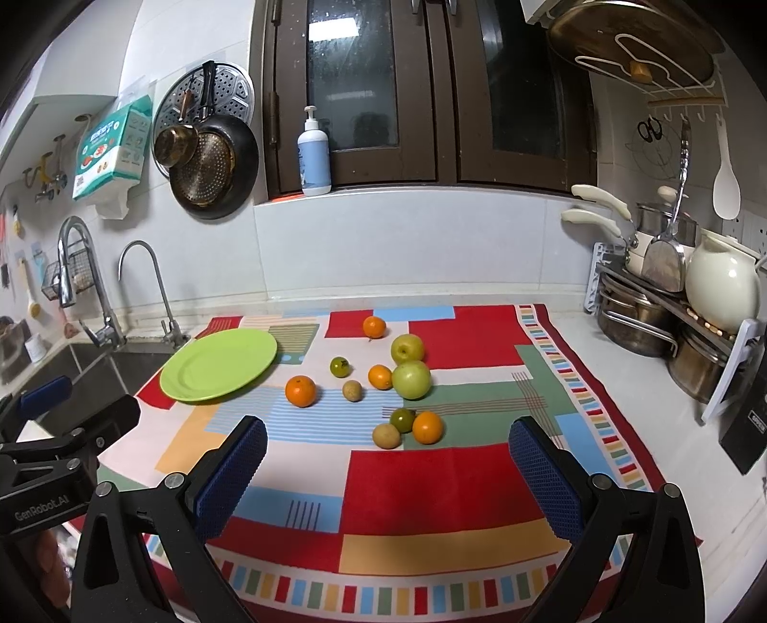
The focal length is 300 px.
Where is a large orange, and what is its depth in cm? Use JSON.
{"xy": [299, 390], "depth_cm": 35.5}
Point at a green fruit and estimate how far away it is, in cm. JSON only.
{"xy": [403, 418], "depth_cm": 31.4}
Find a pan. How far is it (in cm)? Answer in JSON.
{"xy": [214, 182], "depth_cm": 45.4}
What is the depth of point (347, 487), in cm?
25.8
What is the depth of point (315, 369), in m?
0.445
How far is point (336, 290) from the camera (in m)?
0.605
